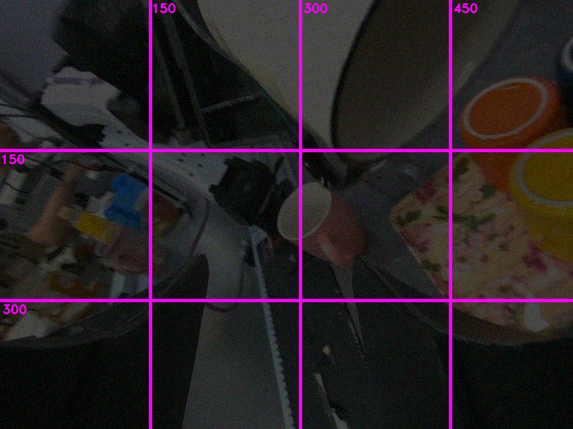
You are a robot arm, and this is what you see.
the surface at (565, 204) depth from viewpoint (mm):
251
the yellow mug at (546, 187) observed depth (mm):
266
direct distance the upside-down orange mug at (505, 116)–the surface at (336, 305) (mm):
283
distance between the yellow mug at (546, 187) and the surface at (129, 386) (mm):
309
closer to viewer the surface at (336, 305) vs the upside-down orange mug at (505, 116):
upside-down orange mug at (505, 116)
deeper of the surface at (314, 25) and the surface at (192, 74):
surface at (192, 74)
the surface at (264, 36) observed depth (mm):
104
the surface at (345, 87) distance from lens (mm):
90
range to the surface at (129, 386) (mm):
73
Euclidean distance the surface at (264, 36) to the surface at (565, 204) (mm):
260
